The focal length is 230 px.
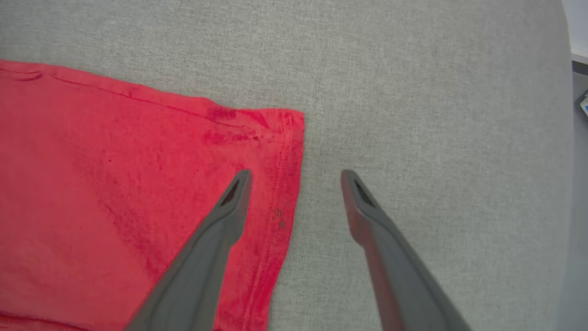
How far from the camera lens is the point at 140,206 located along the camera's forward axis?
160 millimetres

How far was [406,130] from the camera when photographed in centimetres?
17.7

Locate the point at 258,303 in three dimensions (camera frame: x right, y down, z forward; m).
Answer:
(-0.025, 0.101, 0.162)

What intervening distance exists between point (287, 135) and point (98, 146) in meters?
0.139

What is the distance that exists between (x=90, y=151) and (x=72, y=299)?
0.110 metres

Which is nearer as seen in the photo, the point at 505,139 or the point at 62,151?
the point at 62,151

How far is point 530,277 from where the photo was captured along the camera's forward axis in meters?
0.183

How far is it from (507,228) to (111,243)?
0.313m

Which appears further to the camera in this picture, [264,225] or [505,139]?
[505,139]

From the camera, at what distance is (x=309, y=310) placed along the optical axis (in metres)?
0.168

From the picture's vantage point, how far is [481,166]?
181 millimetres

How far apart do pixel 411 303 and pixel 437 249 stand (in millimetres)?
147

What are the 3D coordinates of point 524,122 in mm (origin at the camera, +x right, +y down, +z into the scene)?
(205, -37, 190)

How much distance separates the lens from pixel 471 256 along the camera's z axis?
0.581 feet

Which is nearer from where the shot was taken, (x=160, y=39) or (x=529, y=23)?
(x=160, y=39)

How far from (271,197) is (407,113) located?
0.126 meters

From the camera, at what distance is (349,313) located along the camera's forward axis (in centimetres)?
17.0

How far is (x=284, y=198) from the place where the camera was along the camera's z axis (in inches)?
6.50

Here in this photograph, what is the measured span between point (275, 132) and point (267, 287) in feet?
0.372

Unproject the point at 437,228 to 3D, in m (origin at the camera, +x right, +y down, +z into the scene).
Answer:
(0.114, 0.051, 0.175)

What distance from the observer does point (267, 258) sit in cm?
16.3
